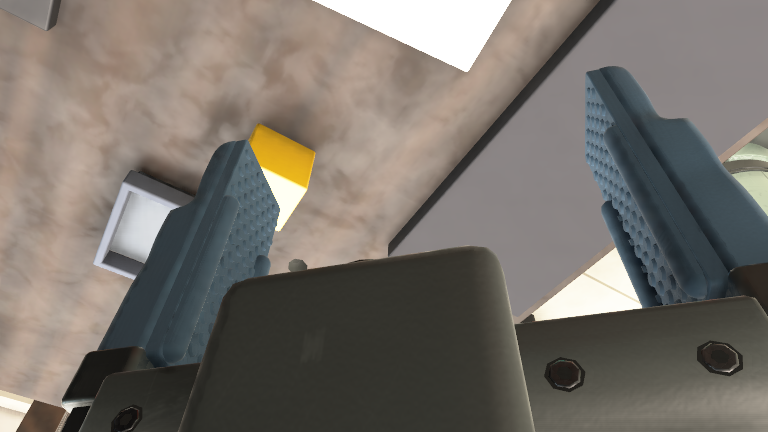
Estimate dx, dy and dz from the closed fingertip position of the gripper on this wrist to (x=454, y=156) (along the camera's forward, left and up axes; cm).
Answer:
(26.3, -4.6, 2.7)

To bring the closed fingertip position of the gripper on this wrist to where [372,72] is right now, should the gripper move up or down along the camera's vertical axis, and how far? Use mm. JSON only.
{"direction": "up", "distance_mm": 81}

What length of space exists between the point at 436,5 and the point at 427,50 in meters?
0.028

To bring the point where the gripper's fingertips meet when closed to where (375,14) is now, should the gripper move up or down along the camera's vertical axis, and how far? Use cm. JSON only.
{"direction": "up", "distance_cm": 10.2}

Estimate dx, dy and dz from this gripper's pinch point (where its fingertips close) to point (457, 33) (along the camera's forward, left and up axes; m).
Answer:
(0.171, -0.036, 0.092)

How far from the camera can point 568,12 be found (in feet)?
1.132

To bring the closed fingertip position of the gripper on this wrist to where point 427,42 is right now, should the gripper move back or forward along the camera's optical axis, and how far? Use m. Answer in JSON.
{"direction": "forward", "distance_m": 0.175}

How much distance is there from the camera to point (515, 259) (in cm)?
46.6

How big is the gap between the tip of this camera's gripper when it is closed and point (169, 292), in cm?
8.0

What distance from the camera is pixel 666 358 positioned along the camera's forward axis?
0.211 ft

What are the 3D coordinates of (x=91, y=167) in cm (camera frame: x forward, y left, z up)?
(43.8, 24.0, 4.0)

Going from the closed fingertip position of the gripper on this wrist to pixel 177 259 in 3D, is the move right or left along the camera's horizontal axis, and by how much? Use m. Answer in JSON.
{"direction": "left", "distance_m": 0.056}

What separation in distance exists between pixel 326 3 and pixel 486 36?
0.327ft

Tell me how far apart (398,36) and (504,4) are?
0.215ft

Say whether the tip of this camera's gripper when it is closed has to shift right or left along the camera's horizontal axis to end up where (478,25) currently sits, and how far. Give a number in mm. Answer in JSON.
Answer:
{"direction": "right", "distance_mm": 48}

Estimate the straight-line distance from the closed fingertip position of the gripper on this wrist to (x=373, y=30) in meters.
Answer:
0.226

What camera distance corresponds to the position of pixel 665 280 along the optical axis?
0.338 ft

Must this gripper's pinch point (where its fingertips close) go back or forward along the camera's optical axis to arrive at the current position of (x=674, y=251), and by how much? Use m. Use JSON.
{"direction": "back", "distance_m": 0.067}

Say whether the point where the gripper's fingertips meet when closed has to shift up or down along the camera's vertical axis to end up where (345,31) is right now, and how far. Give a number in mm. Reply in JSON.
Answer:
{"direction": "up", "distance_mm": 104}

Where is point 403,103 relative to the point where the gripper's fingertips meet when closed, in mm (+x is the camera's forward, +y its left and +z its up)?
(234, -5, 62)
